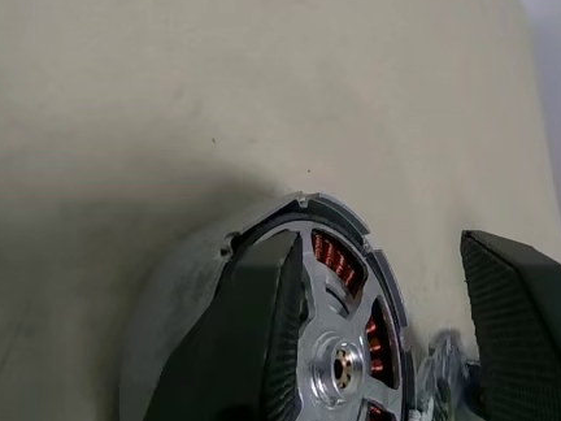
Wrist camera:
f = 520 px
Let me check the distance from the spoked rotor at (339, 369) to pixel (35, 256). Report lengths in cm. Answer: about 7.7cm
Estimate the real-world distance between pixel (491, 346) and pixel (37, 335). Report lengths in cm. Answer: about 9.1cm
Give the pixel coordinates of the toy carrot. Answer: not visible
